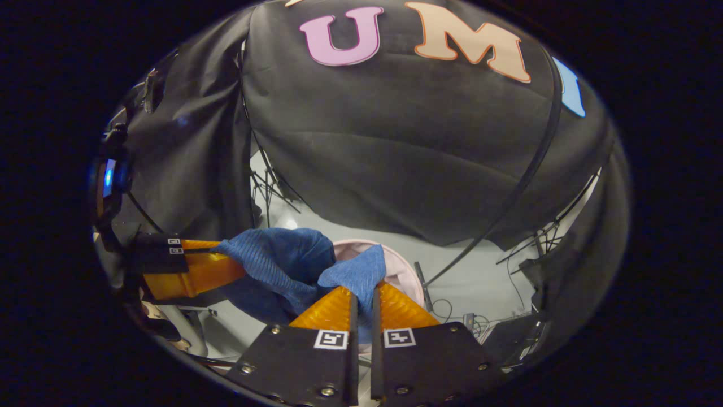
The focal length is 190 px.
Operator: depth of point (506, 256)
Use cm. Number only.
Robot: 102.7
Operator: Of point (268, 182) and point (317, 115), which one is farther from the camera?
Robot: point (268, 182)
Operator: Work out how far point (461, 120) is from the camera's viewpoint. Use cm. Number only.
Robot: 40.6
